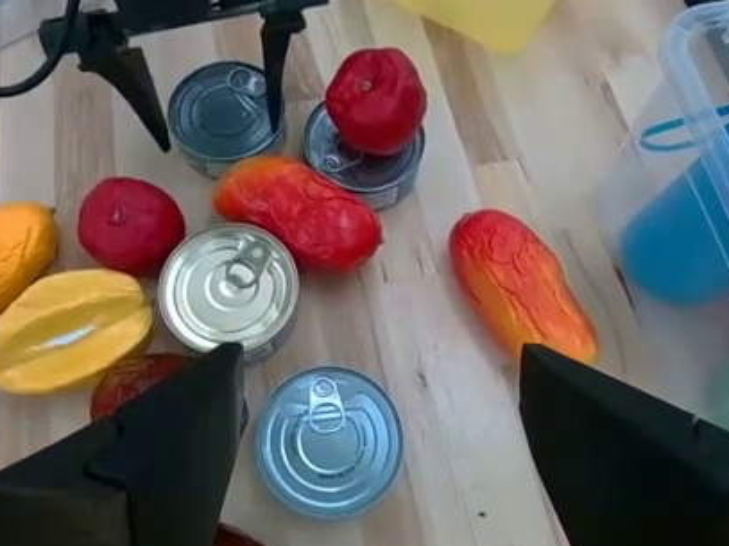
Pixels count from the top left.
From the viewpoint of this photo, the spot at x=514, y=8 is 44.2 cm away.
From the lens, the spot at x=525, y=34 is about 46.4 cm away.
As the crow flies, the spot at x=514, y=8 to the spot at x=525, y=34 is 2.9 cm.
Taking depth into account, the spot at x=452, y=401 and the spot at x=271, y=247 are 15.3 cm apart.
The camera depth at the spot at x=49, y=409 is 36.2 cm.
Measured in 3D, the distance from the spot at x=704, y=373 to the spot at x=49, y=409 is 42.8 cm.
